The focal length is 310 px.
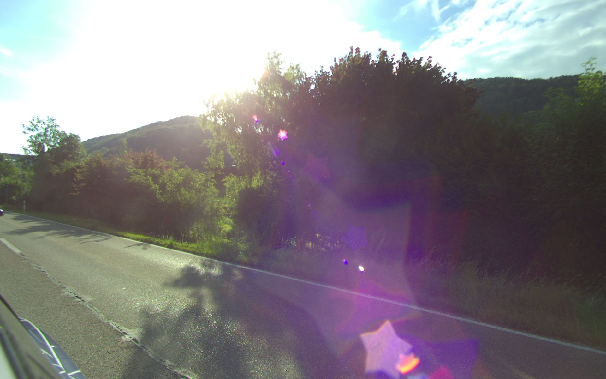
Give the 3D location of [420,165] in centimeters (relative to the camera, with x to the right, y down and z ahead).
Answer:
(341, -63, 874)

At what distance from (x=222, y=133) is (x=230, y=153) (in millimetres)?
3245

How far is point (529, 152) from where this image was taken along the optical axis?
7.62 meters

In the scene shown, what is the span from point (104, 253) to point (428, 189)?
28.8 feet

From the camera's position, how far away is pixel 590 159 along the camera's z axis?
6204 millimetres

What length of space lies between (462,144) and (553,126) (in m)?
2.17

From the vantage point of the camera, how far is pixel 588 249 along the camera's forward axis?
6743 mm

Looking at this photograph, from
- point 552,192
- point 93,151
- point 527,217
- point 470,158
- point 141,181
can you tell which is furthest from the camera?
point 93,151

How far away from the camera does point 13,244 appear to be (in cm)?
940

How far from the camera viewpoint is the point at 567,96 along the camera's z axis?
712 centimetres

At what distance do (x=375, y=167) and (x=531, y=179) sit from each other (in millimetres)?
4014

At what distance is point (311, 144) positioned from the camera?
9.92 meters

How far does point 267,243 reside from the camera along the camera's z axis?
13672 mm

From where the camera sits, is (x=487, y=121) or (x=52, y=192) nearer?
(x=487, y=121)

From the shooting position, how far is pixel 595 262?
21.5 feet

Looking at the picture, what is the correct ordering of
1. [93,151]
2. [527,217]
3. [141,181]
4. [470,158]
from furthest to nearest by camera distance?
[93,151] > [141,181] > [470,158] > [527,217]

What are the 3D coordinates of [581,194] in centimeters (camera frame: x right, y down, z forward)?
(540, 11, 601)

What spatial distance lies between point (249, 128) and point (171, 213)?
21.4ft

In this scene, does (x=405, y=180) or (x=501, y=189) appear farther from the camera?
(x=405, y=180)

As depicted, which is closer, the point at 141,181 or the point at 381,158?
the point at 381,158

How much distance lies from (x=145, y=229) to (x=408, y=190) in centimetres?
1479

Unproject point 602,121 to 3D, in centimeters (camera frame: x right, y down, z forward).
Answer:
(583, -125, 604)

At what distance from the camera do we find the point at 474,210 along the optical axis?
26.0 ft
